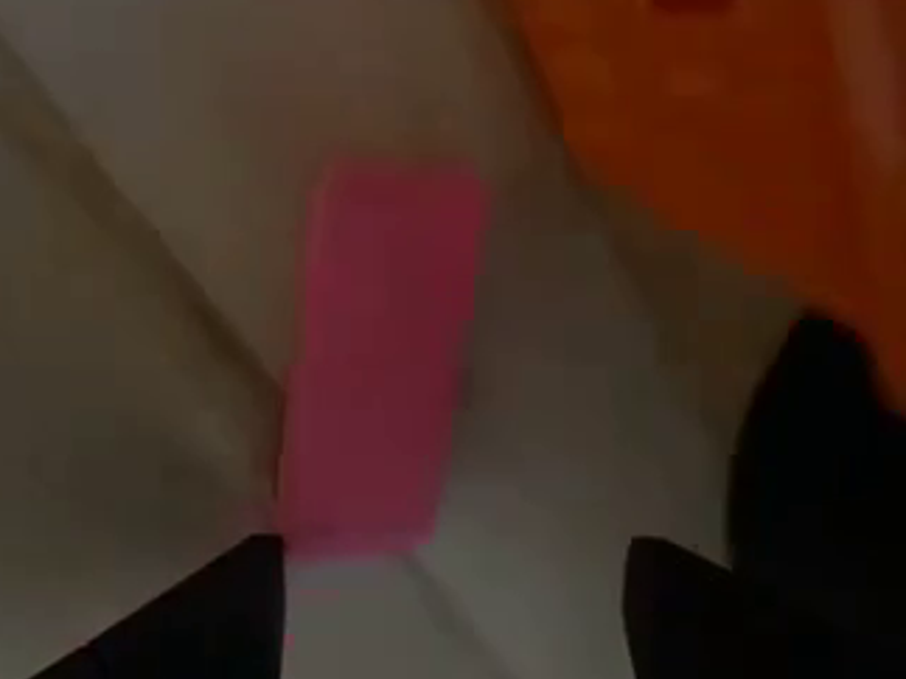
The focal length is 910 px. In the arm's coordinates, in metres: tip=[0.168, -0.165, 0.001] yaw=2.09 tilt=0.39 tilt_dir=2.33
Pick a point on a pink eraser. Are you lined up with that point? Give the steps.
Pink eraser: at (382, 352)
Where the gripper would land: (413, 535)
Error right in the picture ≈ -0.005 m
Error up in the picture ≈ 0.027 m
Picture right, in the arm's axes = (cos(yaw), sin(yaw)) = (cos(2.09), sin(2.09)) = (-0.496, 0.868)
Picture up, in the arm's axes = (-sin(yaw), cos(yaw)) = (-0.868, -0.496)
Move = error right * picture right + error up * picture up = -0.005 * (-0.496, 0.868) + 0.027 * (-0.868, -0.496) = (-0.021, -0.018) m
New position = tip + move = (0.168, -0.165) + (-0.021, -0.018) = (0.147, -0.183) m
Length of the move = sqrt((-0.021)^2 + (-0.018)^2) = 0.028 m
Lined up (within 0.02 m)? 0.028 >= 0.02, so no
